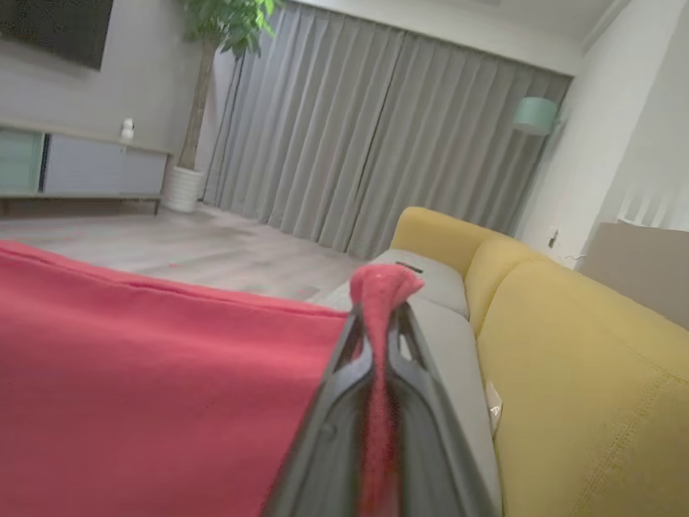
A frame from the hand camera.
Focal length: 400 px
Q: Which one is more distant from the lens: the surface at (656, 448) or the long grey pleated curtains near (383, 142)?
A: the long grey pleated curtains near (383, 142)
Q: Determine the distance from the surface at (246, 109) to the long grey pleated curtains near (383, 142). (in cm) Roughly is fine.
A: 143 cm
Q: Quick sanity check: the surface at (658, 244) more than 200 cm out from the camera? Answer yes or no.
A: no
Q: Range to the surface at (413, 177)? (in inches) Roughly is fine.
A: 147 in
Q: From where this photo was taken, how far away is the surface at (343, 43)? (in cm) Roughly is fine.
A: 376 cm
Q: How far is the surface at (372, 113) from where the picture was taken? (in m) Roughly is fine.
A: 3.76 m
